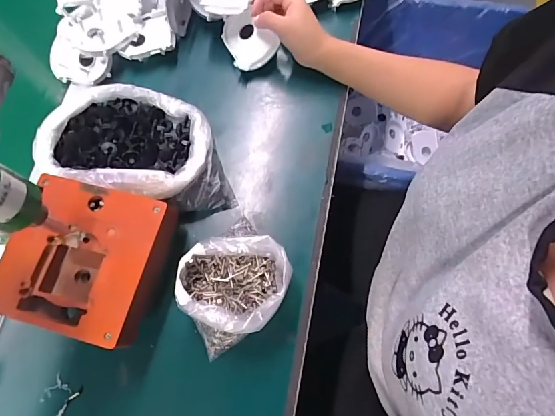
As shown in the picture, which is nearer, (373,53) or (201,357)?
(201,357)

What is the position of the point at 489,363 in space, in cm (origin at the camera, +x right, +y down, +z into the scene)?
(14.0, 10.2, 24.8)

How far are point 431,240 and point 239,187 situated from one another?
0.773 feet

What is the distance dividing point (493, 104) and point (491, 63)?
11.0 cm

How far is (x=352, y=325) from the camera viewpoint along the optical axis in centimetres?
67.4

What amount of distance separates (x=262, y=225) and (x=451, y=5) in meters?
0.58

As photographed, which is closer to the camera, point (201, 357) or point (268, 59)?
point (201, 357)

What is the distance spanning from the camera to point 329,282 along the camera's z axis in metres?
0.68

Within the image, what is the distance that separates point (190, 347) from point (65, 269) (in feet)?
0.53

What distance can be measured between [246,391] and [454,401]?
222 mm

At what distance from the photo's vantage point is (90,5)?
0.53 metres

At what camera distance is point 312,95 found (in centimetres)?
50.5

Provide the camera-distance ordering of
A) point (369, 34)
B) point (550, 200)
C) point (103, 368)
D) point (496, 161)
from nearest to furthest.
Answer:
point (550, 200), point (496, 161), point (103, 368), point (369, 34)

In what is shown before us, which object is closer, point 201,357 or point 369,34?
point 201,357

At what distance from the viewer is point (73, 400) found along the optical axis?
40.3 centimetres

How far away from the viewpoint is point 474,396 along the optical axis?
246 millimetres

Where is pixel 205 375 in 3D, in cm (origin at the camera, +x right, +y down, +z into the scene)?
(-7.8, 18.3, 41.1)

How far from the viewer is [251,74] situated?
519 millimetres

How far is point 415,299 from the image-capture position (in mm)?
369

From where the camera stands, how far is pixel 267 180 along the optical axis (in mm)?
475

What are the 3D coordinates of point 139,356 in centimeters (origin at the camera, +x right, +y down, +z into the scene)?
(-15.3, 16.5, 41.9)

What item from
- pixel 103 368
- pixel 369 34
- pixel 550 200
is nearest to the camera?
pixel 550 200

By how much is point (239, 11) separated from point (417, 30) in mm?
446
